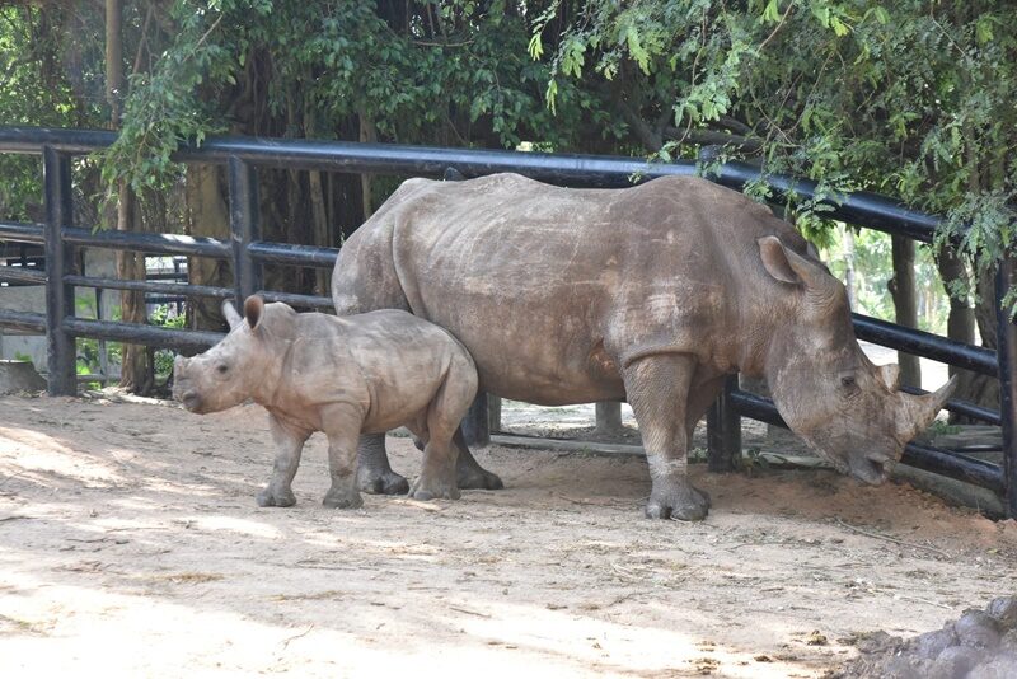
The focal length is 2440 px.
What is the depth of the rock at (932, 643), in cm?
572.4
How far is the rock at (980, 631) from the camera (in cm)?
566.8
